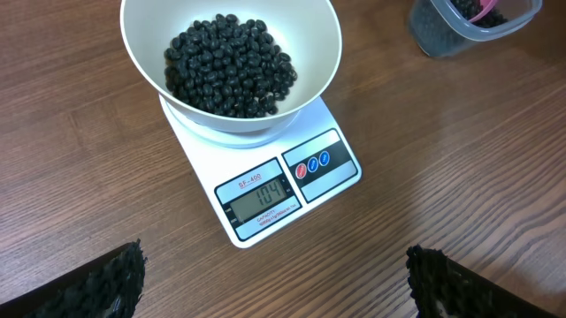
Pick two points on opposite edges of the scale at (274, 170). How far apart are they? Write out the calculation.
True size: about 14.9 cm
Opposite edges: (197, 175), (325, 106)
Apparent size = sqrt((325 - 197)^2 + (175 - 106)^2) = 145 px
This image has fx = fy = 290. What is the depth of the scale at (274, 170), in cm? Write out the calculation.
Distance from the camera = focal length * true size / apparent size = 290 * 14.9 / 145 = 29.8 cm
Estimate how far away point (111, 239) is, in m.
0.248
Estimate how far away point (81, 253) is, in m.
0.241
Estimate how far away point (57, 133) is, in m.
0.264
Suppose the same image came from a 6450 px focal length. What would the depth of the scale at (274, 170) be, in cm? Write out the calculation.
Distance from the camera = focal length * true size / apparent size = 6450 * 14.9 / 145 = 662.8 cm
